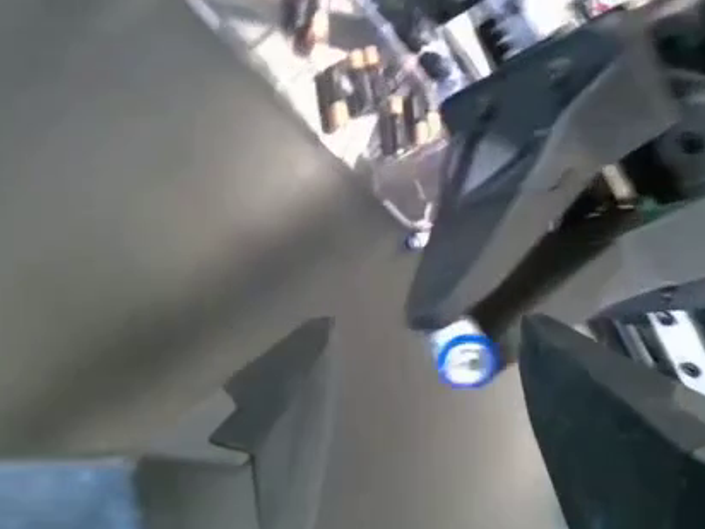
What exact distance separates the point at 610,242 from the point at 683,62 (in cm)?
5.5

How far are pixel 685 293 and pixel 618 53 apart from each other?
0.199 feet

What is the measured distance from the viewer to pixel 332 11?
29.4 centimetres

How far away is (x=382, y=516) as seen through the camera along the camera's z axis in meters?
0.288

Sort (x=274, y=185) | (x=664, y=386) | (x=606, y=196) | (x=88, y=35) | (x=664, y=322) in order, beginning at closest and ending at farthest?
(x=664, y=386) < (x=606, y=196) < (x=664, y=322) < (x=88, y=35) < (x=274, y=185)

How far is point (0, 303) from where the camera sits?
0.199m

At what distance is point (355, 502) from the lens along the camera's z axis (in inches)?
10.98

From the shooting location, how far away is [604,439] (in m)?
0.074

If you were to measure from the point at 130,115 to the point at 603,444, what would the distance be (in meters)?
0.251

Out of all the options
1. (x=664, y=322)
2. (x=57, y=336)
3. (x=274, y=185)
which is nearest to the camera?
(x=664, y=322)

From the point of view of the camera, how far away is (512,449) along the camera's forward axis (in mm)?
391

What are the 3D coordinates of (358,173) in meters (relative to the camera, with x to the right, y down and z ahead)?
(0.004, -0.060, 0.366)

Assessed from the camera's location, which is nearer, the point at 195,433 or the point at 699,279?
the point at 195,433

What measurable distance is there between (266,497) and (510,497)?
13.70 inches

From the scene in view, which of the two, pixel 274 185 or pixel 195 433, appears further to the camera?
pixel 274 185

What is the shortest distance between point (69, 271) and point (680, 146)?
0.213 meters

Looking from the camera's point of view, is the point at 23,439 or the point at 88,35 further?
the point at 88,35

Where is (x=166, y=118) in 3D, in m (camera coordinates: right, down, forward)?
(-0.091, -0.072, 0.276)

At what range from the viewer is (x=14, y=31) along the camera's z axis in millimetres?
236

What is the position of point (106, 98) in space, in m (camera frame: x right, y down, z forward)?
(-0.112, -0.076, 0.257)

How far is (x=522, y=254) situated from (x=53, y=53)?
22.8cm

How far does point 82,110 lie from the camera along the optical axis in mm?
246

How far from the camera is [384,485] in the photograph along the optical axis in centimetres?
29.6
